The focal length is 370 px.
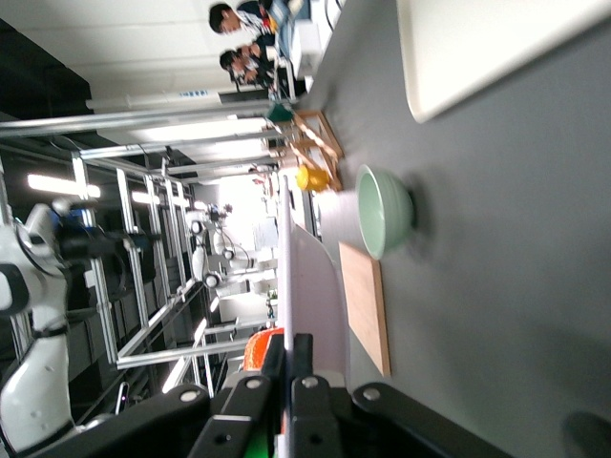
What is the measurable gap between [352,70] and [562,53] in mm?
546

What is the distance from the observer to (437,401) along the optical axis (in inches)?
20.29

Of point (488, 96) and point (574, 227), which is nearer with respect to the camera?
point (574, 227)

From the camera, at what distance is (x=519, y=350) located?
323 mm

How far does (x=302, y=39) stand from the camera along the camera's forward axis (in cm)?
108.6

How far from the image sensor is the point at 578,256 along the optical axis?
24.9 cm

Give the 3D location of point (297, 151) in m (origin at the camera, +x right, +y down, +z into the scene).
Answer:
(-0.037, -0.254, 1.188)

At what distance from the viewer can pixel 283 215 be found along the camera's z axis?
0.182 metres

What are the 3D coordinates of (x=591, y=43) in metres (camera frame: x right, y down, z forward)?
(0.171, -0.113, 0.222)

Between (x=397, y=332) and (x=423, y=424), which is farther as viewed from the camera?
(x=397, y=332)

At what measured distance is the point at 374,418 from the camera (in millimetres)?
102

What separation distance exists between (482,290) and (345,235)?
649 mm

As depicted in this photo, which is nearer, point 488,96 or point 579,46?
point 579,46

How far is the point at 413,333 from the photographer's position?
585 mm

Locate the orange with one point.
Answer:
[259,349]

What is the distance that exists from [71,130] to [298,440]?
5.164ft

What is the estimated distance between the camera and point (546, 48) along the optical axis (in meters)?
0.253

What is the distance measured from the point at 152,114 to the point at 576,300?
144.0cm
